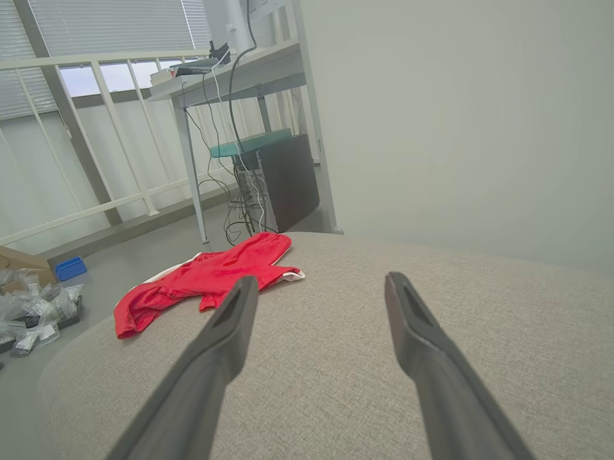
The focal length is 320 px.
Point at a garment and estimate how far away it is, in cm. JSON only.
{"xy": [208, 278], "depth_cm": 45.8}
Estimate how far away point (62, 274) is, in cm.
165.0
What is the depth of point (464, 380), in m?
0.07
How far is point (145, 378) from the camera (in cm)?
32.3
